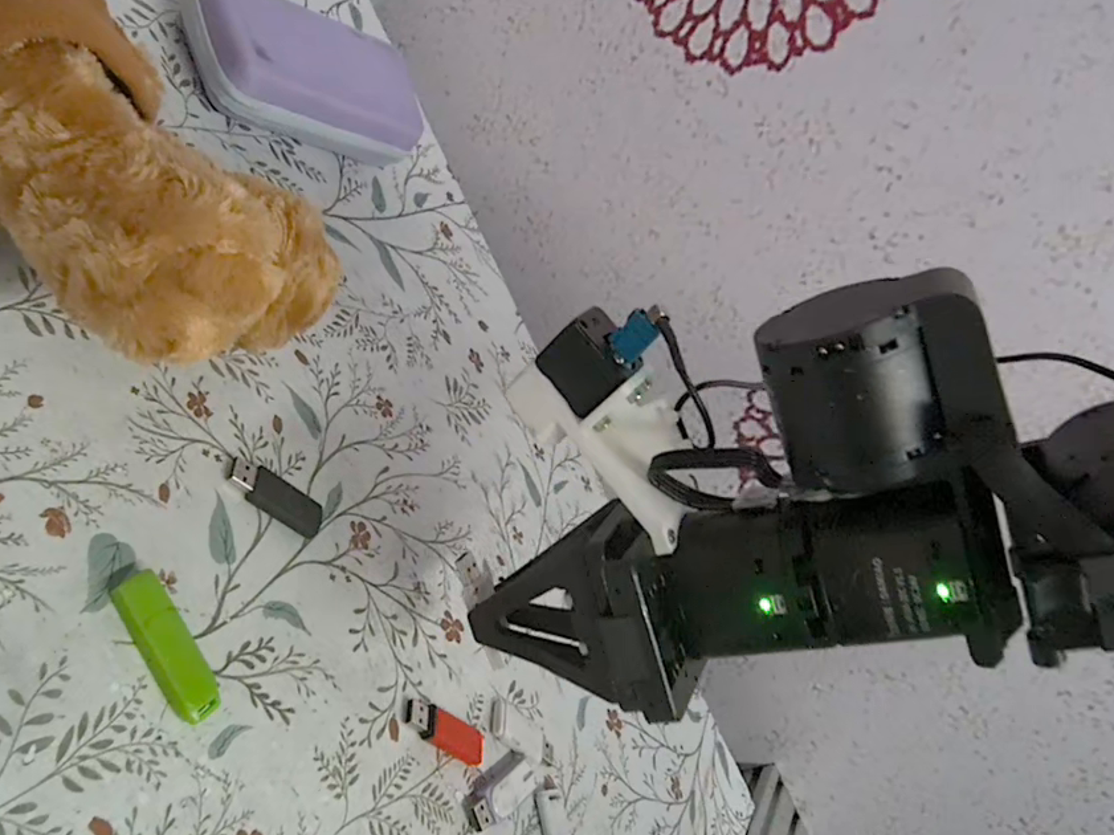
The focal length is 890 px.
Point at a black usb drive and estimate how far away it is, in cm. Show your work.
Location: (264, 483)
Opposite edges: (230, 466), (319, 527)
Size in pixels = √((319 − 230)² + (527 − 466)²) = 108 px
Real size ≈ 5.1 cm
Distance from the camera = focal length × real size / size in pixels = 890 × 5.1 / 108 = 42.0 cm
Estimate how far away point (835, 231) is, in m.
0.673
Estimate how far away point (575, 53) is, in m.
0.732
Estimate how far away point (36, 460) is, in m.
0.349
